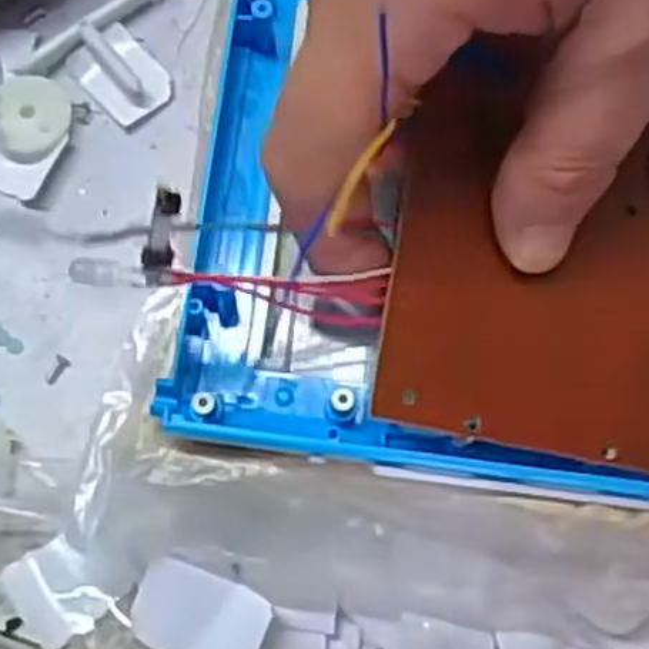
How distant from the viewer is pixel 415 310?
0.21 m

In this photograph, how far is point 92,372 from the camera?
0.25m

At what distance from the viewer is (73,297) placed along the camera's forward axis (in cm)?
25.7

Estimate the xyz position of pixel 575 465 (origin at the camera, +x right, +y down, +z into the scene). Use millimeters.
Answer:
(50, 27, 208)

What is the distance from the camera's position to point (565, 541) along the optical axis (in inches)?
8.19

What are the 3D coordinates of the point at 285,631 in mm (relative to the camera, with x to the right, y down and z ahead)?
(-9, 64, 227)

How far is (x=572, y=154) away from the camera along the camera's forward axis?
185 mm

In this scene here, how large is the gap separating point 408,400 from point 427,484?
1.8 centimetres

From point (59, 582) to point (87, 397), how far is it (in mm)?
43

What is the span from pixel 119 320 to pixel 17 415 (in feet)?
0.11

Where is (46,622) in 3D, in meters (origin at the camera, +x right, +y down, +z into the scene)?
(-0.062, 0.065, 0.233)

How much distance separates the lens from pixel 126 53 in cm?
27.2

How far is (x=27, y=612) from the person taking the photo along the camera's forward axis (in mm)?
234

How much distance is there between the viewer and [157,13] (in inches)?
11.02

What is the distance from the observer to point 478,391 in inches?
8.13
